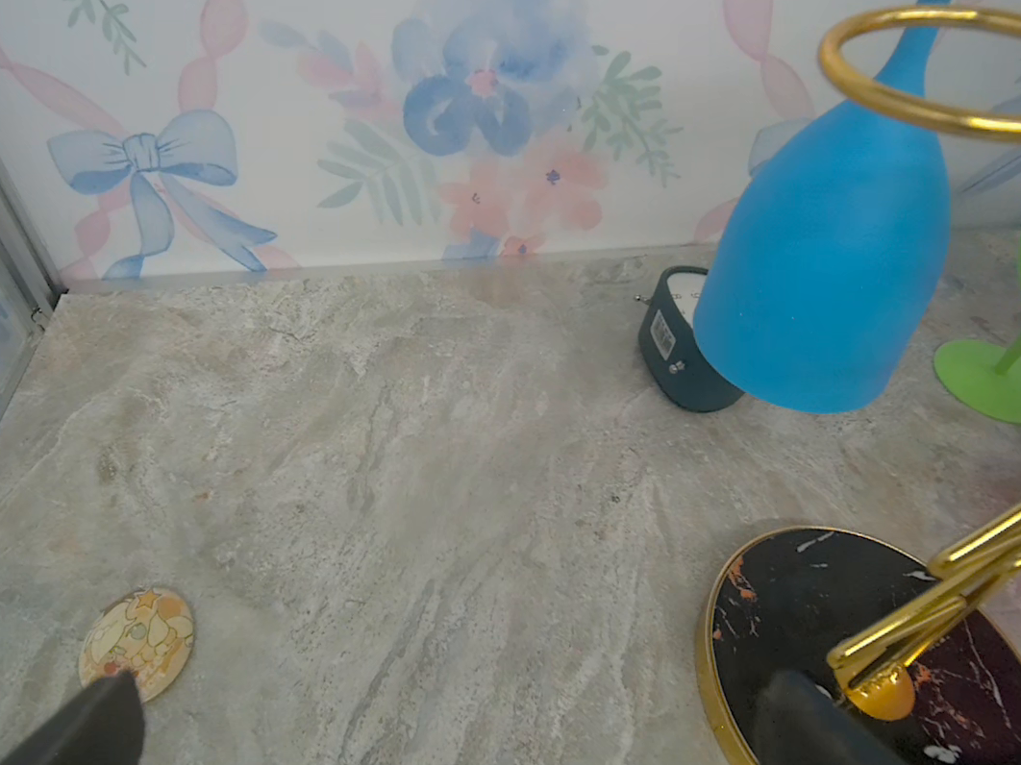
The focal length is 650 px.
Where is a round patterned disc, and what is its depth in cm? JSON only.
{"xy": [138, 638], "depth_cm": 34.4}
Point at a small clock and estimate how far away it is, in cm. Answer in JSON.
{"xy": [684, 374], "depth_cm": 43.2}
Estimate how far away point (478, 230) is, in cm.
57.7
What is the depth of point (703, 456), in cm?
42.5
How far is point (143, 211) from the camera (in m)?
0.542
